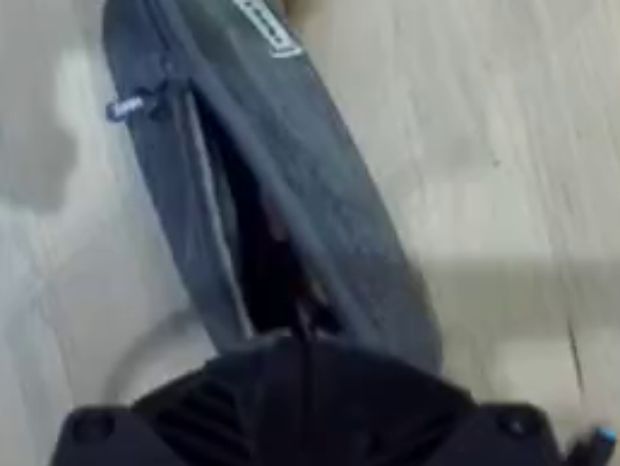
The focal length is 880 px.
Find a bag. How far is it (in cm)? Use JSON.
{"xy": [265, 195], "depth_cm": 30.2}
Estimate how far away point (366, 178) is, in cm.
35.6
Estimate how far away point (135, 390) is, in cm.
40.6
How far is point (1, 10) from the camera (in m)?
0.398
